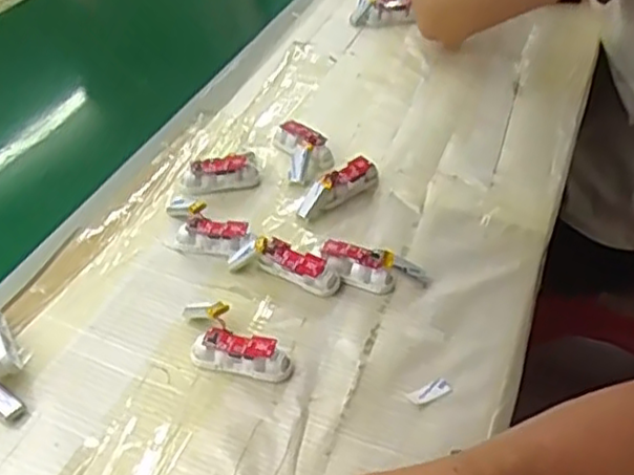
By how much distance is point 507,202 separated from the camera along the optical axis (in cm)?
57.0

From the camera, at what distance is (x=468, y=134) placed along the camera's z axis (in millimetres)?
638

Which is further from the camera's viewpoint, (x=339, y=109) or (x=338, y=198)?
(x=339, y=109)

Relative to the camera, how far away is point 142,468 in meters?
0.40

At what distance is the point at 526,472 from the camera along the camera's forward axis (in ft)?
0.93

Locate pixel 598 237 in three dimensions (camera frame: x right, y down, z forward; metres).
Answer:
(0.326, 0.000, 0.858)

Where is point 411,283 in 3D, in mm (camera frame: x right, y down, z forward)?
(65, 32, 502)

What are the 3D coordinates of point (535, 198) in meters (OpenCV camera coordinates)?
(0.173, -0.031, 0.585)

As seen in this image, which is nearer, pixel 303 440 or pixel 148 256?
pixel 303 440

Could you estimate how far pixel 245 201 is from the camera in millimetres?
583

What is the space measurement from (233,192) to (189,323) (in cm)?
14.3

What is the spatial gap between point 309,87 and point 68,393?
39.5cm

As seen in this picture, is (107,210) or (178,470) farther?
(107,210)

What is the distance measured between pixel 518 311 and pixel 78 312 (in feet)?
0.95

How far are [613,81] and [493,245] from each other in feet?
1.23

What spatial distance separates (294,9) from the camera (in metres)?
0.84

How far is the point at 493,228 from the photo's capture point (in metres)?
0.55

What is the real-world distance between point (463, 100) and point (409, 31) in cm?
14.8

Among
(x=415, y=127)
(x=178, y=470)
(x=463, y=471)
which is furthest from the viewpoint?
(x=415, y=127)

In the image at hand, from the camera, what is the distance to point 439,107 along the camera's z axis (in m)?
0.67

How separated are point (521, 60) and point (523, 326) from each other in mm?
376

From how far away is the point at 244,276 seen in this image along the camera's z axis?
51.1 centimetres

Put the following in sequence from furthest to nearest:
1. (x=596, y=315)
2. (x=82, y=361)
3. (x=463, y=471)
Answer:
(x=596, y=315) → (x=82, y=361) → (x=463, y=471)
